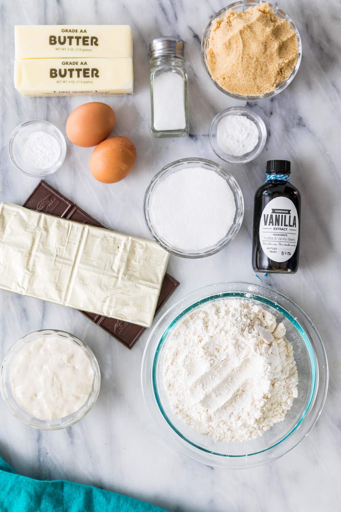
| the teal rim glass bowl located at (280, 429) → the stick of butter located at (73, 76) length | 42 cm |
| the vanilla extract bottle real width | 4 cm |
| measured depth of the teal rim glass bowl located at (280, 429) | 51 cm |
